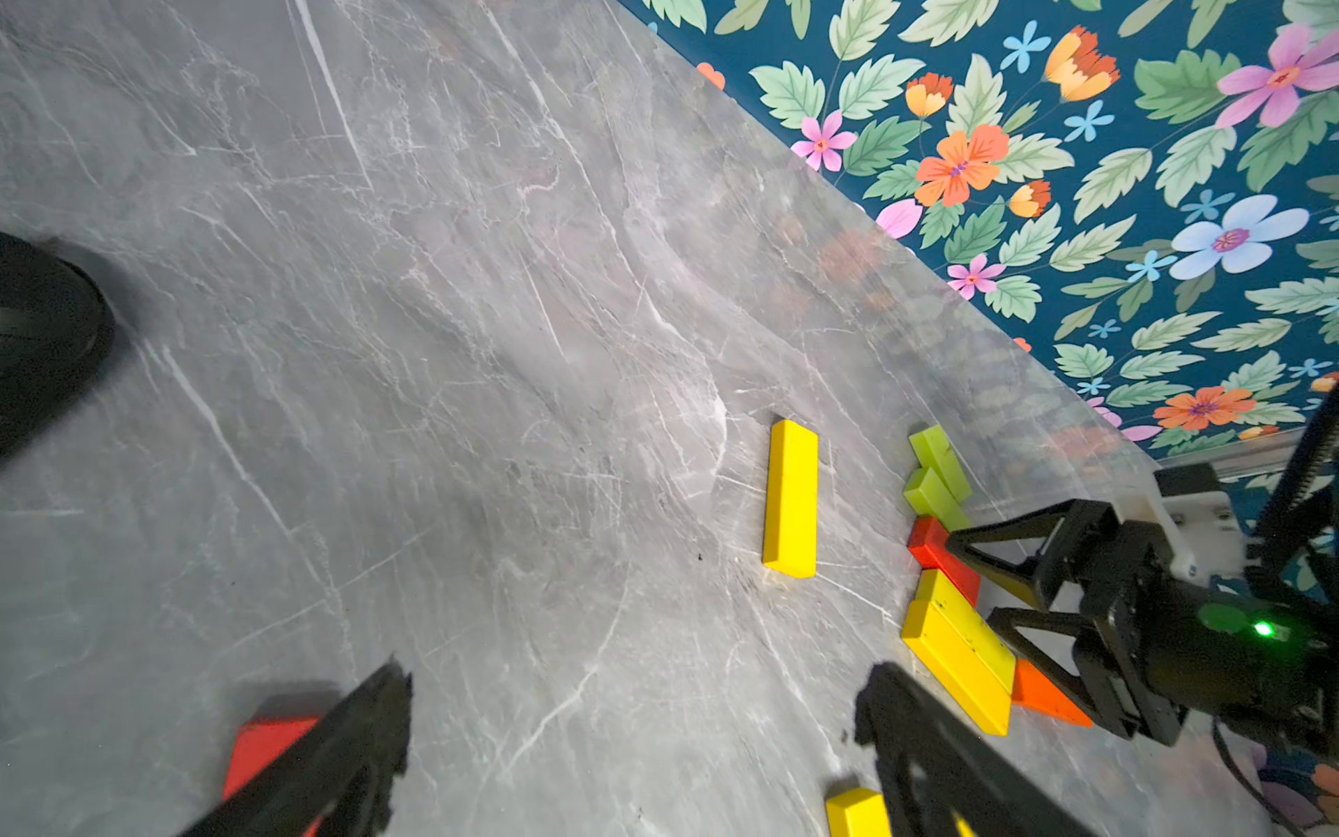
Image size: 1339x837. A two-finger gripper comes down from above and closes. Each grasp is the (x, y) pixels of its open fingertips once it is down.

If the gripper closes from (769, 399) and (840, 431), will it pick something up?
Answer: No

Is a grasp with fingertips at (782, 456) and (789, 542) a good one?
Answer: No

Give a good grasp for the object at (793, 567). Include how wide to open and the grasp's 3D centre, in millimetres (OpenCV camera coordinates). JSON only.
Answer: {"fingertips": [[747, 477], [822, 454]], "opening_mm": 74, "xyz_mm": [91, 27, 310]}

